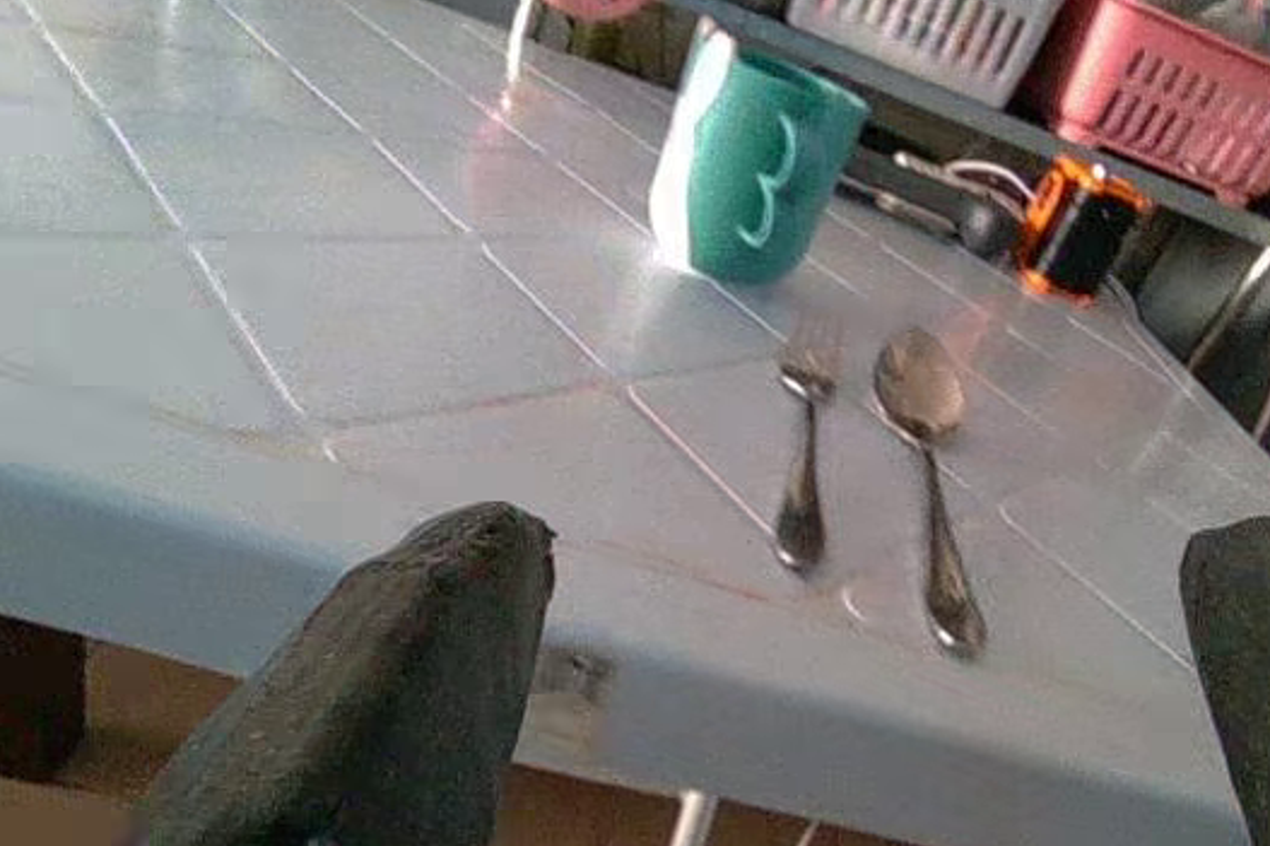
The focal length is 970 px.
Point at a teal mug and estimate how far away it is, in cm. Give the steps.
Pixel: (760, 165)
Endpoints: (667, 137), (829, 199)
Size in pixels = sqrt((829 - 667)**2 + (199 - 137)**2) = 173 px
Physical size ~ 7.7 cm
Depth = focal length * physical size / size in pixels = 970 * 7.7 / 173 = 43.2 cm
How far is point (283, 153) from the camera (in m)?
0.390
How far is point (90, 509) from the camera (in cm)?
20.3
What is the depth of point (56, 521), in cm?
20.4
